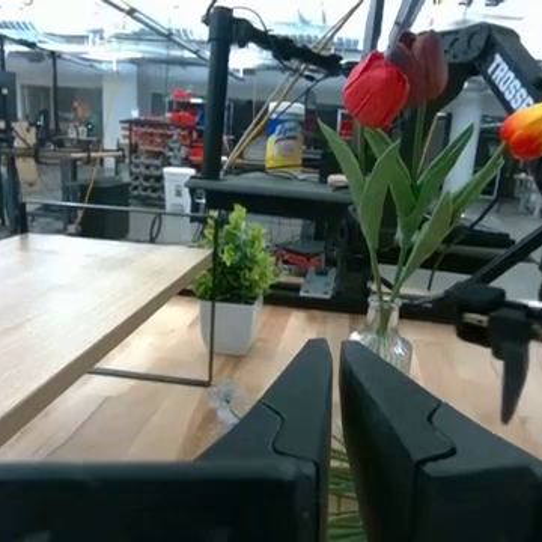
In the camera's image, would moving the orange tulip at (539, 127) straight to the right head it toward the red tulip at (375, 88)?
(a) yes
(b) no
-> b
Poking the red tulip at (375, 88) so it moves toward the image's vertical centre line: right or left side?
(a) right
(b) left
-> a
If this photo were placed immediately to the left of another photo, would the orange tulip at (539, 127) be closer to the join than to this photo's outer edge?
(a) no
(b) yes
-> b
